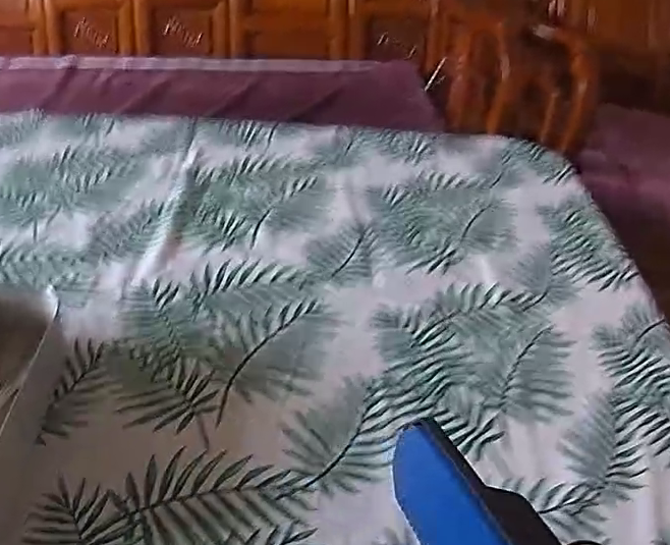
Query: Quick check: how far is the surface at (172,110) from the surface at (431,392)? Round it.
Result: 32 in.
Query: In terms of depth, which comes first from the camera: the surface at (341,437) or the surface at (222,156)?
Result: The surface at (341,437).
Query: How far is it from the surface at (378,186) over to the surface at (295,175)? Round it.
Result: 4 in.
Query: How far does the surface at (295,175) lie from the point of view of this shot? Round it.
Result: 28 in.
Query: Depth of the surface at (1,254) from the viewer? Round it.
Result: 21 in.
Query: Is the surface at (172,110) or the surface at (378,186) the nearer one?
Result: The surface at (378,186).
Query: Please tell me the depth of the surface at (431,392) as seen from the camera. Round it.
Result: 18 in.
